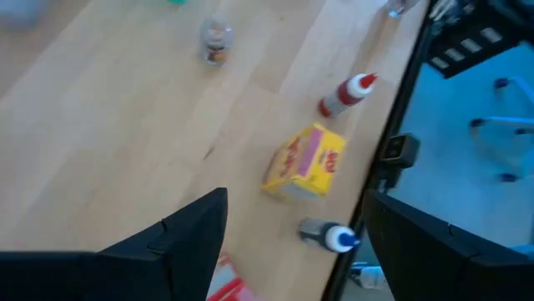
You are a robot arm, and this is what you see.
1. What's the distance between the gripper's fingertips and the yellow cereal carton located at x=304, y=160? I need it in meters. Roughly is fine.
0.16 meters
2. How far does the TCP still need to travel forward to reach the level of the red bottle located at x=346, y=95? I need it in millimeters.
266 millimeters
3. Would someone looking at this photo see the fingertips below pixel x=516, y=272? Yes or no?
no
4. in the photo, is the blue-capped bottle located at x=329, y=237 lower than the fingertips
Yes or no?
yes
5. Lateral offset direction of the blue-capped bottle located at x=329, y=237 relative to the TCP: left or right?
right
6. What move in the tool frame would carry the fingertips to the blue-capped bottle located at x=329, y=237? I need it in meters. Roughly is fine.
right: 0.06 meters, down: 0.14 meters, forward: 0.16 meters
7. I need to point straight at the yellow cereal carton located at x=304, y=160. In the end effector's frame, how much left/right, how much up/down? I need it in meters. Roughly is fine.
right: 0.02 meters, down: 0.04 meters
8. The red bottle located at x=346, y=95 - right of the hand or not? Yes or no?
yes
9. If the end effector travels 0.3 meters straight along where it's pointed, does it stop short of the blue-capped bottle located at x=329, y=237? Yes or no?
no
